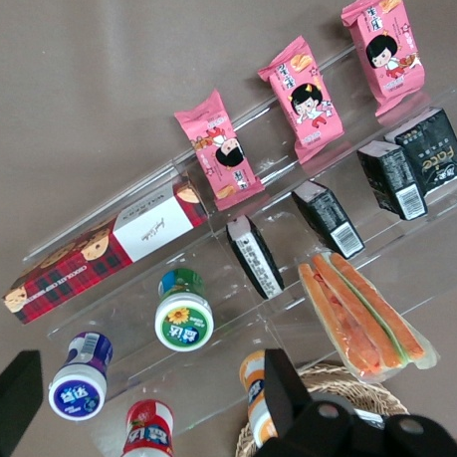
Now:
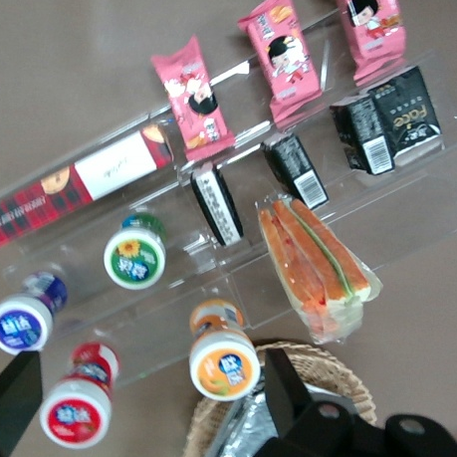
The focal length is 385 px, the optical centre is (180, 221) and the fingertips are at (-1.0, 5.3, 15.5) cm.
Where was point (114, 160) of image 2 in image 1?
[151, 223]
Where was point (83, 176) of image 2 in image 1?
[122, 241]
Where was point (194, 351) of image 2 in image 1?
[254, 413]
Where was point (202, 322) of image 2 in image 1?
[253, 377]
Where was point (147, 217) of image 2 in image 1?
[187, 273]
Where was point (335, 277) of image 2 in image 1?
[389, 343]
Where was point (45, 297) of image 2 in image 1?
[95, 360]
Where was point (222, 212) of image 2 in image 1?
[263, 268]
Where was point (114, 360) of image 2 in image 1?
[169, 416]
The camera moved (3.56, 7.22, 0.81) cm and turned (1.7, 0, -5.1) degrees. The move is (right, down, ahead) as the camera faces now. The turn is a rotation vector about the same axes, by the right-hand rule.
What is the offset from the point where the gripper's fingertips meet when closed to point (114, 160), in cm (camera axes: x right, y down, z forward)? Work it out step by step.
Match in image 1: (151, 223)
Lens distortion: small
With the camera's turn undone = (151, 223) rotated by (-1.7, 0, 5.1) degrees = (150, 232)
Parallax in y = 232 − 160 = 72 px
Pixels from centre = 232 − 221 = 11 px
Depth = (focal length × move down − pixels from centre × move ahead) / parallax = (385 × 7.22 − 11 × 0.81) / 72 = (2779.7 − 8.91) / 72 = 2770.79 / 72 = 38.5 cm
Right of the camera = (x − centre x) × depth / focal length = (114 − 180) × 38.5 / 385 = -6.6 cm
Down from the camera = (y − centre y) × depth / focal length = (160 − 221) × 38.5 / 385 = -6.1 cm
Offset = (right, down, depth) − fingertips = (-6.6, -6.1, 38.5) − (-1.0, 5.3, 15.5) = (-5.6, -11.4, 23.0) cm
Is that point where the fingertips would close? no
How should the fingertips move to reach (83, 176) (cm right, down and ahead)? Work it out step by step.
Match in image 1: (122, 241)
Lens distortion: small
With the camera's turn undone = (122, 241) rotated by (-1.7, 0, 5.1) degrees = (120, 247)
Parallax in y = 247 − 176 = 71 px
Pixels from centre = 247 − 221 = 26 px
Depth = (focal length × move down − pixels from centre × move ahead) / parallax = (385 × 7.22 − 26 × 0.81) / 71 = (2779.7 − 21.06) / 71 = 2758.64 / 71 = 38.9 cm
Right of the camera = (x − centre x) × depth / focal length = (83 − 180) × 38.9 / 385 = -9.8 cm
Down from the camera = (y − centre y) × depth / focal length = (176 − 221) × 38.9 / 385 = -4.5 cm
Offset = (right, down, depth) − fingertips = (-9.8, -4.5, 38.9) − (-1.0, 5.3, 15.5) = (-8.8, -9.8, 23.4) cm
Is that point where the fingertips would close? no
